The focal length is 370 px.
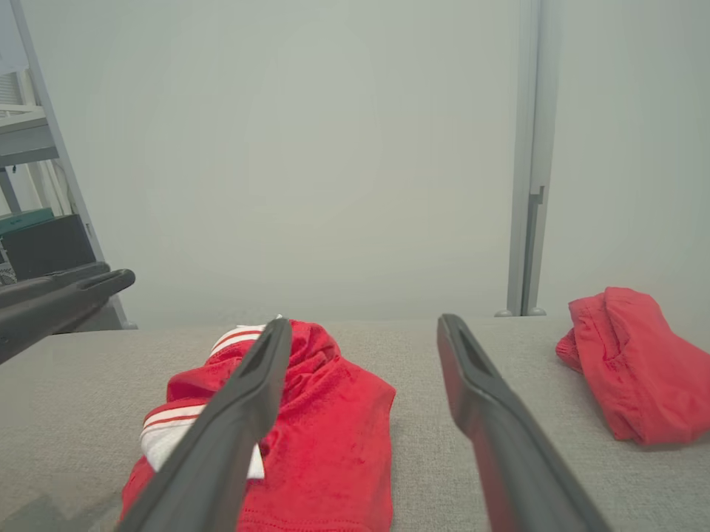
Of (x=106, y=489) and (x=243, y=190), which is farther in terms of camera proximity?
(x=243, y=190)

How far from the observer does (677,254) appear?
0.719 metres

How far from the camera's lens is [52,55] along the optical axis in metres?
0.776

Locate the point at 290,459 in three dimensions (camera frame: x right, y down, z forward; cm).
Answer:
(-4.0, 11.9, 21.5)

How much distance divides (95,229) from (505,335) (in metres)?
0.945

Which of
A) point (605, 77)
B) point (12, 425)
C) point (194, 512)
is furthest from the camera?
point (605, 77)

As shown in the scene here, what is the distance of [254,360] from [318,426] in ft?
0.557

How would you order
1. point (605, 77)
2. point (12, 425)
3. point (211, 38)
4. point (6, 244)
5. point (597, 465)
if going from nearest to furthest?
point (597, 465) < point (12, 425) < point (605, 77) < point (211, 38) < point (6, 244)

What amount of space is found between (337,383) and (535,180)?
2.078 ft

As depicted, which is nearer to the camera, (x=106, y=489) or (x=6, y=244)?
(x=106, y=489)

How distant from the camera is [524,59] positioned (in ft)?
2.175

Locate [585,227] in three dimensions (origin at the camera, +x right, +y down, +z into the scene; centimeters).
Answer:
(46.3, -7.8, 73.2)

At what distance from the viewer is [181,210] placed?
844 millimetres

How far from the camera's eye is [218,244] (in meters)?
0.859

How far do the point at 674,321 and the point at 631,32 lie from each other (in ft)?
1.905

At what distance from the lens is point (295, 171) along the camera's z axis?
78.0 cm

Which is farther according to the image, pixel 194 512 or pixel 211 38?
pixel 211 38

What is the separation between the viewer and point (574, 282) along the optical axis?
770 millimetres

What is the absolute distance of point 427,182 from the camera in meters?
0.749

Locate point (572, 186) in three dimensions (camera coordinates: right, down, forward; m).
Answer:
(0.420, -0.154, 0.712)

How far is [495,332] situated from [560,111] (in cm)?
46.7

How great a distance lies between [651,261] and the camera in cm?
73.2

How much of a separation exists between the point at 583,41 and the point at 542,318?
1.643ft
